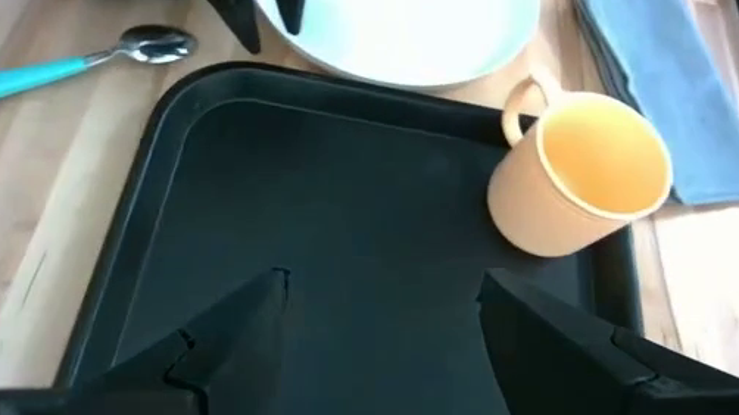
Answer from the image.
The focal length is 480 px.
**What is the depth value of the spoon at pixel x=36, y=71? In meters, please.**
0.334 m

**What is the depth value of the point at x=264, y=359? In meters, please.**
0.083 m

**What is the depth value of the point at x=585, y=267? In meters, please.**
0.360 m

